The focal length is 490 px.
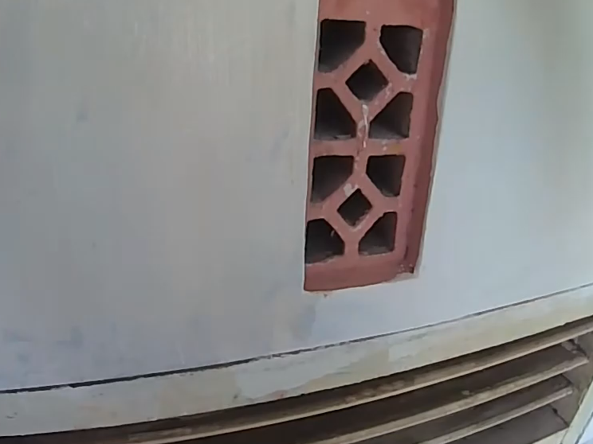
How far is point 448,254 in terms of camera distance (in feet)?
1.400

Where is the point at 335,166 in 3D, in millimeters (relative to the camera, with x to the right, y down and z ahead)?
(31, -44, 390)

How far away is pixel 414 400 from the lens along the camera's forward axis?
599 mm

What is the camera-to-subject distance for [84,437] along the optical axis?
1.340 ft

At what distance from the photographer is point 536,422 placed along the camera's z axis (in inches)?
28.34

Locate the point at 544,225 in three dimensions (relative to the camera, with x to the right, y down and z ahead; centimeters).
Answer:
(25.1, 0.2, 45.4)

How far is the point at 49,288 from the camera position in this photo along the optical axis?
322 millimetres

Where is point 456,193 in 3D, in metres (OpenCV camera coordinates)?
(0.135, -0.025, 0.400)

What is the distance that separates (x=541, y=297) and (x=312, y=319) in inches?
11.04

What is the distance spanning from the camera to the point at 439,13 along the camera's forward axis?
1.141ft

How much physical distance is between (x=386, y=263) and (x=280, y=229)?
0.407 ft

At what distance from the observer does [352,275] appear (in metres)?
0.424

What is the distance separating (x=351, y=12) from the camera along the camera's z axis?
13.15 inches

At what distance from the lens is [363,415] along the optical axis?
56.1 centimetres
